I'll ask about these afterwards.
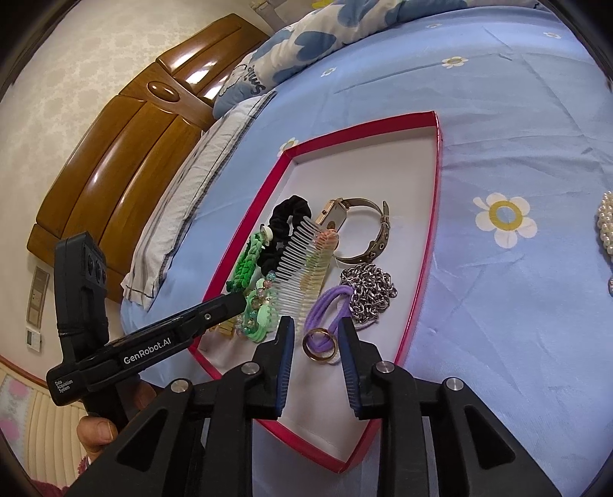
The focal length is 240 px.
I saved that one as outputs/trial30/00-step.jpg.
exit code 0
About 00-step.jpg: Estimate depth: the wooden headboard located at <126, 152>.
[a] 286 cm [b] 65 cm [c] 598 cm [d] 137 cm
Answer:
[b]
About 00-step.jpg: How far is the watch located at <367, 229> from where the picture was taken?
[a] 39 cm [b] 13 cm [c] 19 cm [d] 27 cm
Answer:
[c]
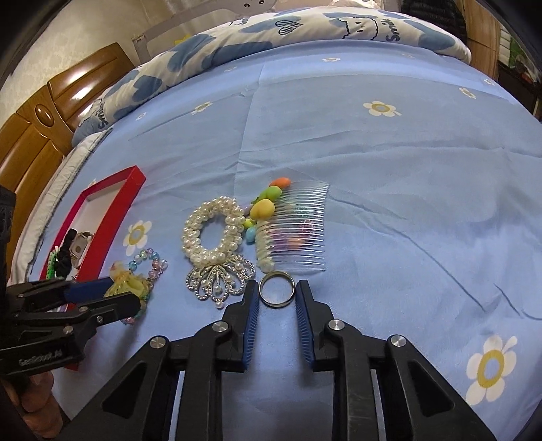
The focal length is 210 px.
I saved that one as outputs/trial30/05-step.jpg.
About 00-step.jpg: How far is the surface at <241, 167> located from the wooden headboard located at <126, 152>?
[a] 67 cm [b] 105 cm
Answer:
[a]
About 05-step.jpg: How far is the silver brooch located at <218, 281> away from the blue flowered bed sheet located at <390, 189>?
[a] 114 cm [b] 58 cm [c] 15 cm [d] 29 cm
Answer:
[c]
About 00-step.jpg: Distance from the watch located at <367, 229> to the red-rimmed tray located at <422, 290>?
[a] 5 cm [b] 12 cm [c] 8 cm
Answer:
[c]
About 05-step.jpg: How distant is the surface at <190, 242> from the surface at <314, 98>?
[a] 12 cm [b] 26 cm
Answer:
[b]
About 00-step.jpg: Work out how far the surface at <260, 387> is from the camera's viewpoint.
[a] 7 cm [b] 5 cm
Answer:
[a]
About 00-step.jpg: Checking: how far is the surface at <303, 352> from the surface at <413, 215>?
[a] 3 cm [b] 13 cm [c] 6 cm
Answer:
[b]
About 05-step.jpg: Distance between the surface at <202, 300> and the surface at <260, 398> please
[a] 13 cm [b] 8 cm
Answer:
[b]
